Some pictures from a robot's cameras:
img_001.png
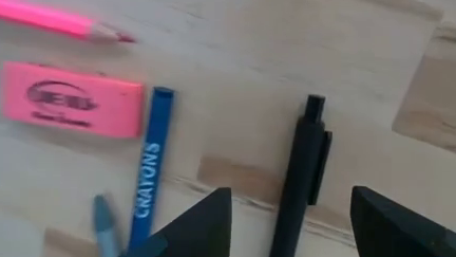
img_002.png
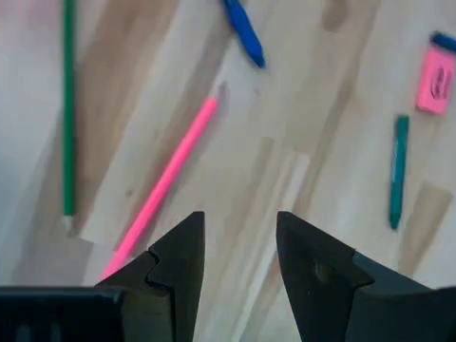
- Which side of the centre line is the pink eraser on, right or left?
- Right
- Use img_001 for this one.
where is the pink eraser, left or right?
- Left
